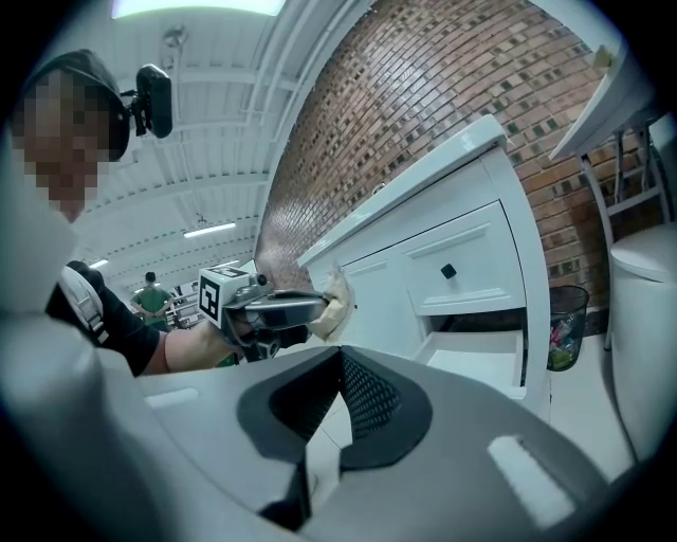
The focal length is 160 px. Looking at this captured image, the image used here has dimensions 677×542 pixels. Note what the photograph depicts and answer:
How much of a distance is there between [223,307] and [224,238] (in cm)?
502.3

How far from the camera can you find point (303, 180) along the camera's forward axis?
1.73 metres

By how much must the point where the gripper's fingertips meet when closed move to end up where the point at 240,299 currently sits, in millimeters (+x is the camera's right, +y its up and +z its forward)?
(-123, 14, 81)

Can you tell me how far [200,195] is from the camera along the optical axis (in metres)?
2.44

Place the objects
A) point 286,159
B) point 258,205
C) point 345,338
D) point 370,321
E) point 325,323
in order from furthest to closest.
point 258,205 → point 286,159 → point 345,338 → point 370,321 → point 325,323

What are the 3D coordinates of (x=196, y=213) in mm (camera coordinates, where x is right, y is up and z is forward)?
(-3330, 1291, 2859)

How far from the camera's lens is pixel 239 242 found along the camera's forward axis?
4.44m

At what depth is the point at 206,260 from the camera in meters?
4.27

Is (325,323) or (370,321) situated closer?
(325,323)

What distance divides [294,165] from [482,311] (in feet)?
7.47

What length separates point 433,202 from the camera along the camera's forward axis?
0.33m

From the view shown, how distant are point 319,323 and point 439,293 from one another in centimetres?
35.4

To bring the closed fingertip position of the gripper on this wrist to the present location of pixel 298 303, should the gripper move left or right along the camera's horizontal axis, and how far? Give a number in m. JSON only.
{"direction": "left", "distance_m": 0.040}

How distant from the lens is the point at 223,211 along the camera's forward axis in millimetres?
3239

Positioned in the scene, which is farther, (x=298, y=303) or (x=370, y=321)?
(x=370, y=321)

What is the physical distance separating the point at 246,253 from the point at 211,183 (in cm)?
302.6

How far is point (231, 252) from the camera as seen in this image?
457.8 centimetres

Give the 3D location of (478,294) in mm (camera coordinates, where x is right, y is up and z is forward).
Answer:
(315, -59, 293)

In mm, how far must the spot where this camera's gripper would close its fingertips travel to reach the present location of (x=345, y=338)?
800

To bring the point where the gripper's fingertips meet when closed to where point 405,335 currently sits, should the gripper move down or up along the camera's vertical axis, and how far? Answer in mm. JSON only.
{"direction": "down", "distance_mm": 172}

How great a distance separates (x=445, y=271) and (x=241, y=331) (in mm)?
414

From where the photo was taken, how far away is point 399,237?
0.43 metres

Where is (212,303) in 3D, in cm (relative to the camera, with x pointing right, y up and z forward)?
(-16.6, -4.5, 17.3)

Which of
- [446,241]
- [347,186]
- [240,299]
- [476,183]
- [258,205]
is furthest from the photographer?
[258,205]

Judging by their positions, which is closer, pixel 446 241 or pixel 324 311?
pixel 324 311

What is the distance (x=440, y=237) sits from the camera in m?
0.34

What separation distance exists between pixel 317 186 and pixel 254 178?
82.52 inches
